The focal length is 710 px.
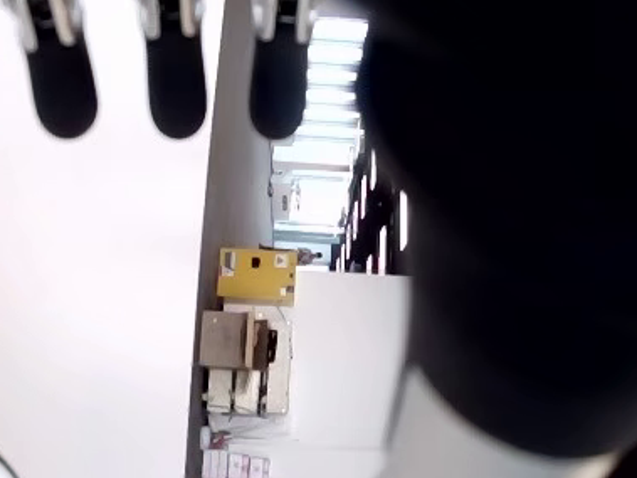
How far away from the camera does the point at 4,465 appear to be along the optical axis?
11.8 centimetres

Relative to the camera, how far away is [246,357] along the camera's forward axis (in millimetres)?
3466

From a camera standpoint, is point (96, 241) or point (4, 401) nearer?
point (4, 401)

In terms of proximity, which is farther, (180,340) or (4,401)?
(180,340)

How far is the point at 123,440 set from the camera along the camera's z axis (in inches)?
14.15

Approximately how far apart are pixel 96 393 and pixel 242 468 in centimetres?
355.8

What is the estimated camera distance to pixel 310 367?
384.1cm

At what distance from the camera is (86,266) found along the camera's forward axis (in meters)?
0.284

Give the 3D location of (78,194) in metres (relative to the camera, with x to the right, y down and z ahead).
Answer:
(-0.095, -0.019, 0.267)

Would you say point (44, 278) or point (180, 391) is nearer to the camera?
point (44, 278)

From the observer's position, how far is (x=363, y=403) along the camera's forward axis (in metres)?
3.901

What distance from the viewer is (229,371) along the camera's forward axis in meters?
3.500

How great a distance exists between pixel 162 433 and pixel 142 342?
10.5cm

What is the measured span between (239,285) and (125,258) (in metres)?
3.410

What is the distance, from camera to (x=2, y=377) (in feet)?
0.636

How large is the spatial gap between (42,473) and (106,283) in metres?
0.110

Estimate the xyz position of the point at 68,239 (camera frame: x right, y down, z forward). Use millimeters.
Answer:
(-96, -1, 258)

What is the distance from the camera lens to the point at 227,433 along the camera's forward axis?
367.9cm

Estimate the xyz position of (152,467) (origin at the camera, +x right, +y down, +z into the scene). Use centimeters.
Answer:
(-11.0, 15.1, 44.1)

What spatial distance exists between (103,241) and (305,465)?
3.682 meters

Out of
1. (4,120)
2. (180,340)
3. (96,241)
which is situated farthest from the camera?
(180,340)

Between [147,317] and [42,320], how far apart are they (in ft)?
0.593

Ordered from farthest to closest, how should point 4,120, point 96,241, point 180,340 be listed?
point 180,340, point 96,241, point 4,120
